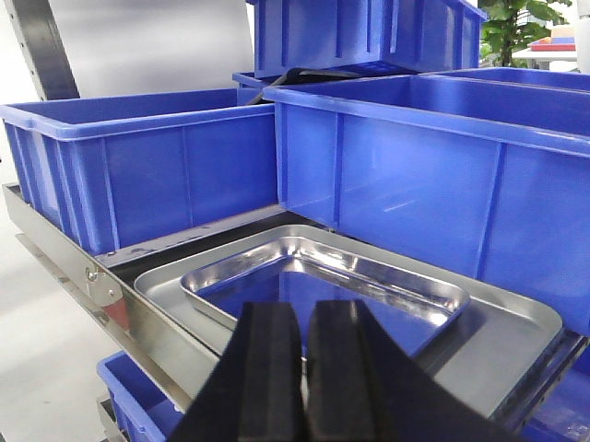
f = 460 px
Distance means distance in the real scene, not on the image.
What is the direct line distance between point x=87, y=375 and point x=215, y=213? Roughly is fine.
~115 cm
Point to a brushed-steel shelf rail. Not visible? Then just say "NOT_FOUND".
x=91, y=275
